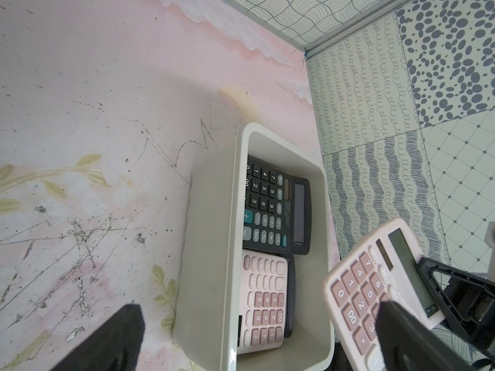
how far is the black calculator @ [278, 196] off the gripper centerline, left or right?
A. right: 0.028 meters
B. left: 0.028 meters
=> A
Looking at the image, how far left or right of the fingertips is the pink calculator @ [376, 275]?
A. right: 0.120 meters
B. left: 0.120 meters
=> A
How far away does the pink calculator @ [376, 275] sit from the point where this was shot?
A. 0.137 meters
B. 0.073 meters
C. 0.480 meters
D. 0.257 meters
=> D
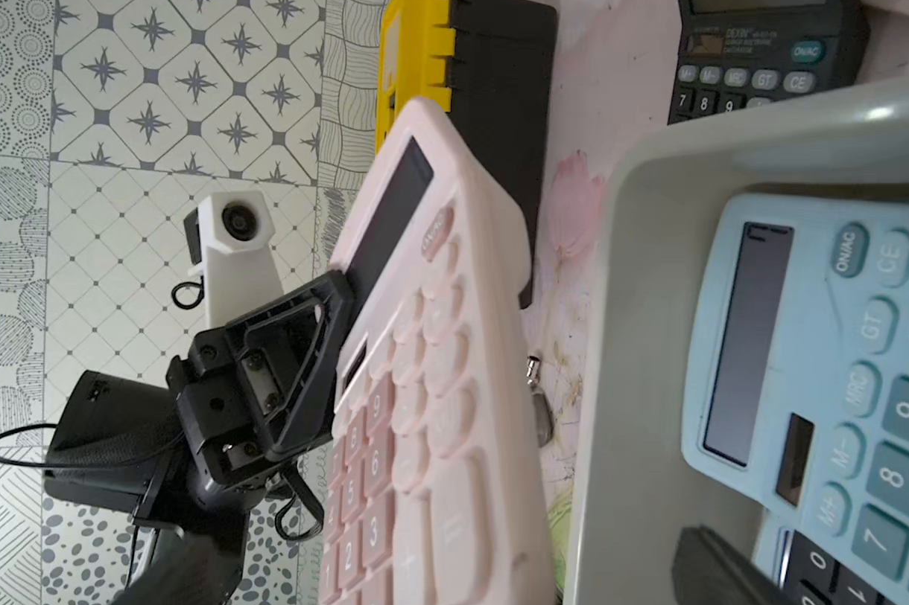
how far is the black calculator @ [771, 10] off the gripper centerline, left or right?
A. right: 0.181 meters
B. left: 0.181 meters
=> A
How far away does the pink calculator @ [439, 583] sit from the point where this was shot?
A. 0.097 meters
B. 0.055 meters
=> A
